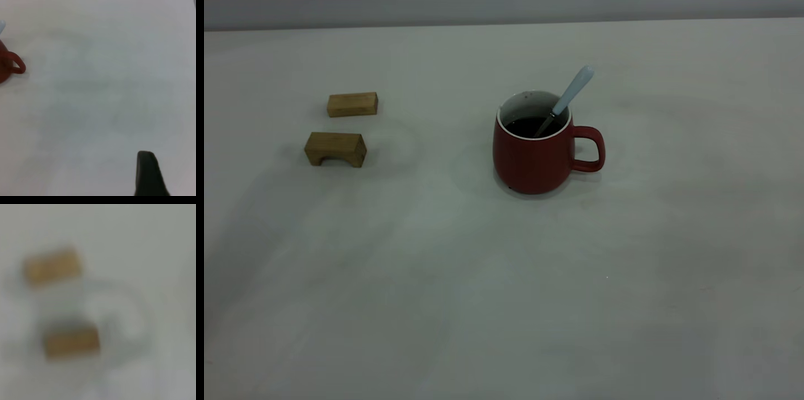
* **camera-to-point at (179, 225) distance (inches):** 21.2
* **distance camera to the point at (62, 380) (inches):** 20.6
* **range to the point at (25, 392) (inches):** 20.5
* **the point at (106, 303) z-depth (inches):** 20.8
